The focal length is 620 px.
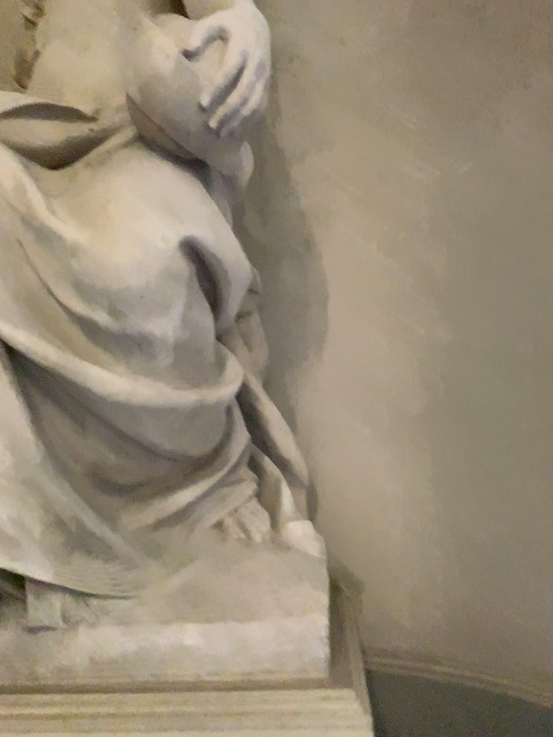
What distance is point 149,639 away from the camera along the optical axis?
1.46 metres

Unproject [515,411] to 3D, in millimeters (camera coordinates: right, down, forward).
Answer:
(758, 144, 1968)

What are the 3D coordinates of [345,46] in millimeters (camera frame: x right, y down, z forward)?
(274, -1289, 2486)

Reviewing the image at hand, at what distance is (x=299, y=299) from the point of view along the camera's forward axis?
97.4 inches

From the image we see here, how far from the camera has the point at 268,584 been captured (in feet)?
5.09

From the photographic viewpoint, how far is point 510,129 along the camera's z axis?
202 centimetres

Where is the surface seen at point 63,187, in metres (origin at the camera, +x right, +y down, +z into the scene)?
(-0.53, -0.45, 1.54)

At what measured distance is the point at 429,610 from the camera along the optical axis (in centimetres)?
214

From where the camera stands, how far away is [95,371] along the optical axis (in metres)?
1.40

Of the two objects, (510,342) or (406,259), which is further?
(406,259)

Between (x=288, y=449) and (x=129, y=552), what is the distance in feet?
2.40

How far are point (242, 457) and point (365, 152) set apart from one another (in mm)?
1300

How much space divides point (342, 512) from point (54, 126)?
5.28 ft

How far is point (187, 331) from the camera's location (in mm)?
1520

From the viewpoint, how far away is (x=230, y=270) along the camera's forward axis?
5.38 ft

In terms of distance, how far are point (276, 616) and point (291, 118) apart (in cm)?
198

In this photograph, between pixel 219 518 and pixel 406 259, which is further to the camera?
pixel 406 259

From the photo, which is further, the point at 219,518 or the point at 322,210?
the point at 322,210

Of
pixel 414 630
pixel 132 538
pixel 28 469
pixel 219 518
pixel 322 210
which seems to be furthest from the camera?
pixel 322 210

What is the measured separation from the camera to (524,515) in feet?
6.35

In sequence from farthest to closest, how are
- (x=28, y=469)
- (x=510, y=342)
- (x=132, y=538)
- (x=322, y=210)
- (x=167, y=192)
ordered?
(x=322, y=210) → (x=510, y=342) → (x=132, y=538) → (x=167, y=192) → (x=28, y=469)

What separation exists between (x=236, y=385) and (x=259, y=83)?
805 mm

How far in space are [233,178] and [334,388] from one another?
0.90m
